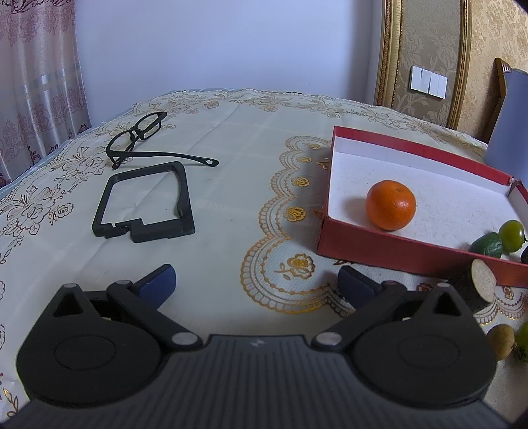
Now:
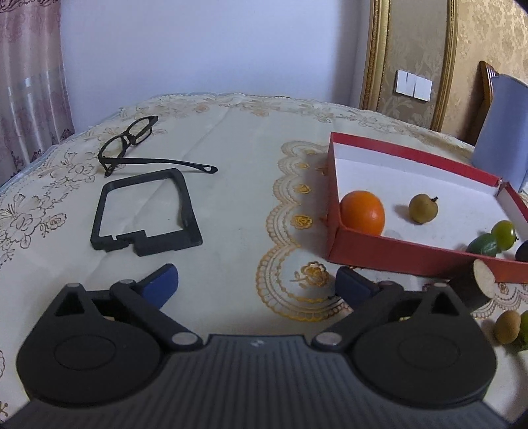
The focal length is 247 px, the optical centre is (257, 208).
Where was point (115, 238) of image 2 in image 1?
[115, 225]
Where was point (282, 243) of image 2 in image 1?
[272, 234]
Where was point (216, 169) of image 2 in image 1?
[217, 162]
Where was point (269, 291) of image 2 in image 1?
[252, 280]
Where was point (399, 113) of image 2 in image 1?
[414, 110]
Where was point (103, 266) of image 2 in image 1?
[102, 252]
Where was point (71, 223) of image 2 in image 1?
[77, 212]
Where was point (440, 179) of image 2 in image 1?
[447, 176]
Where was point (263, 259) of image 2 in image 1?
[250, 249]
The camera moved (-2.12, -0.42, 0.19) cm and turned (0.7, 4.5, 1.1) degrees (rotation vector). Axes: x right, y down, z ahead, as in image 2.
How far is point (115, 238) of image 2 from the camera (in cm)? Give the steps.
Match in image 1: (115, 225)
Lens distortion: too large to triangulate
Depth by eye ≈ 16.5 cm
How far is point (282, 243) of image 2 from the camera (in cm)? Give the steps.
Match in image 1: (272, 234)
Lens distortion: small
With the camera's turn undone = (272, 234) rotated by (-0.7, -4.5, -1.1) degrees = (253, 237)
Shift in x = 253 − 282 = -29 px
Pixels from centre = 253 − 257 = -4 px
Depth = (focal length × move right − pixels from centre × move ahead) ÷ shift = (247 × (-2.12) − (-4) × 0.19) ÷ (-29) = (-523.64 − (-0.76)) ÷ (-29) = -522.88 ÷ (-29) = 18.0 cm
